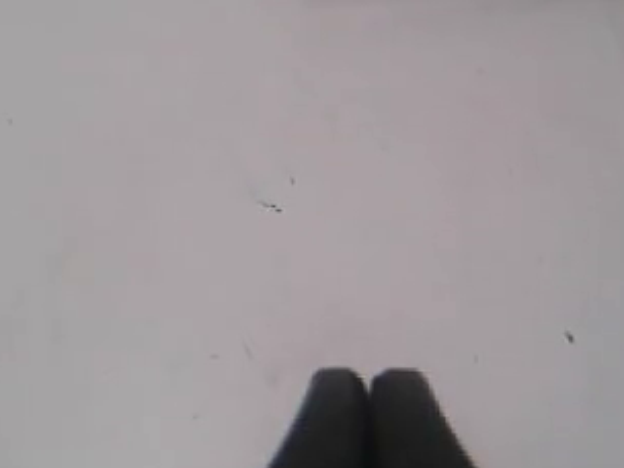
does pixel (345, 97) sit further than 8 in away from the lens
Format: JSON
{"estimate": true}
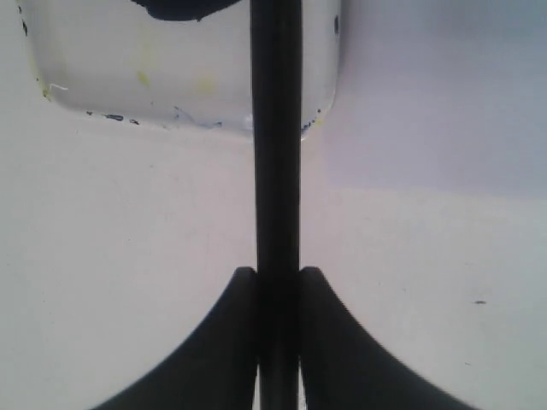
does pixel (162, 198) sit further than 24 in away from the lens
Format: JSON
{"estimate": false}
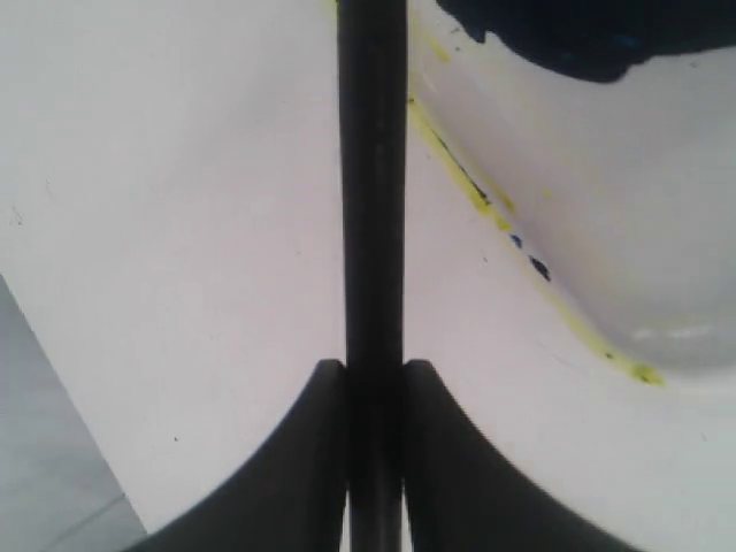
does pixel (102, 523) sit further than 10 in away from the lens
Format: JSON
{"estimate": true}
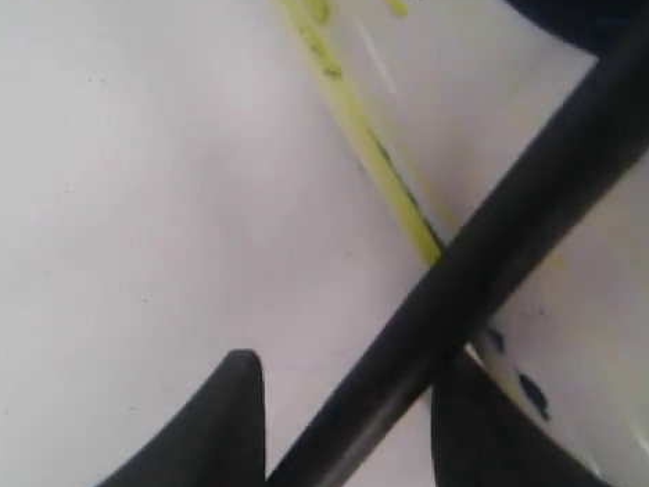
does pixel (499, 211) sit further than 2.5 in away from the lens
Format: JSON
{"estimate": true}
